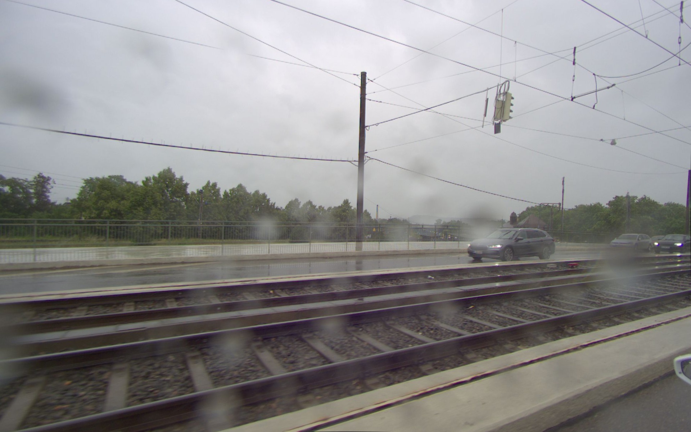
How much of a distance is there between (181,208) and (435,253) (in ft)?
163

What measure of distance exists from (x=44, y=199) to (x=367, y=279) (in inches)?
3473

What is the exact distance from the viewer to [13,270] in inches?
452

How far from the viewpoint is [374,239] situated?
23901 millimetres

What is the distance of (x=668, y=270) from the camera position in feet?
36.0

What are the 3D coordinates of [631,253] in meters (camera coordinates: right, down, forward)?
(14.22, 1.69, 17.81)

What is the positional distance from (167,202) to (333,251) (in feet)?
157

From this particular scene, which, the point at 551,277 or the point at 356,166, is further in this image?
the point at 356,166

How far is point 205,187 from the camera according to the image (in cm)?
6674

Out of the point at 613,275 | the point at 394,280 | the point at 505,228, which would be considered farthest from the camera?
the point at 505,228

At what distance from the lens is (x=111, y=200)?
45971 millimetres

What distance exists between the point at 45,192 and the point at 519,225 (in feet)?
278

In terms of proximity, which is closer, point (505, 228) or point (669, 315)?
point (669, 315)

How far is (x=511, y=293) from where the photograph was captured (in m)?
6.96

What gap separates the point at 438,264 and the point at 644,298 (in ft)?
17.9

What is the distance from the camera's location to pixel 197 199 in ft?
219

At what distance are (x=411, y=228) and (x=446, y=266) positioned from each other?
15.8 metres

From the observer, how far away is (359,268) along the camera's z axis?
1019 cm

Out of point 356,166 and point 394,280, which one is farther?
point 356,166

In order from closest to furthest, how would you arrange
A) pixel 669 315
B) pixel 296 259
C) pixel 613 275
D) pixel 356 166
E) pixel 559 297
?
pixel 669 315 < pixel 559 297 < pixel 613 275 < pixel 296 259 < pixel 356 166

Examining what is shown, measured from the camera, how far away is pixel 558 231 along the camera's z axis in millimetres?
35838

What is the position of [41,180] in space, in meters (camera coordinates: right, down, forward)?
(-60.65, -7.31, 70.15)

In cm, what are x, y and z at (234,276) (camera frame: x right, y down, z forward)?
(-267, 131, 835)
